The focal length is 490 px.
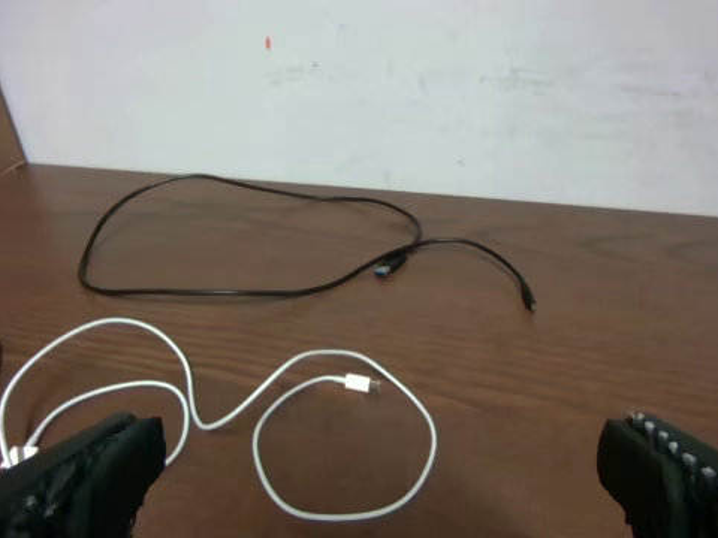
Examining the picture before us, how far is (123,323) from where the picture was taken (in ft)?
1.27

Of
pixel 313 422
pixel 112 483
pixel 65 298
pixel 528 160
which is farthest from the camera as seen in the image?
pixel 528 160

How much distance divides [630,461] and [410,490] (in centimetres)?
20.4

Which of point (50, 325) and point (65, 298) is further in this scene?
point (65, 298)

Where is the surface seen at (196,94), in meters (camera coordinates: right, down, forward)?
(-0.195, -0.210, 0.595)

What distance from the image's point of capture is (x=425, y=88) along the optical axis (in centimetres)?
54.8

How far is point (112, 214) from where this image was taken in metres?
0.55

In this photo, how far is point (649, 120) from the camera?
0.53 metres

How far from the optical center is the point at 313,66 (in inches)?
21.89

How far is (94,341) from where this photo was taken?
37.0 cm

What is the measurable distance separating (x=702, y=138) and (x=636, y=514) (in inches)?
23.27

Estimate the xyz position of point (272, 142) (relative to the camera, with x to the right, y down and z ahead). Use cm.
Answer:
(-10.6, -15.7, 61.0)

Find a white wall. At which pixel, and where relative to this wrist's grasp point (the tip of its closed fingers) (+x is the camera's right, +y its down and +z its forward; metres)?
(503, 90), offset (0.158, -0.234, 0.440)

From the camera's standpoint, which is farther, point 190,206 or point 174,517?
point 190,206

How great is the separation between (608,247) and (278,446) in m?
0.40

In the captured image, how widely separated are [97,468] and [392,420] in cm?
24.8

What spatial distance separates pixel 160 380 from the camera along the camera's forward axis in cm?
33.6

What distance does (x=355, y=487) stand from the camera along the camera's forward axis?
0.876ft
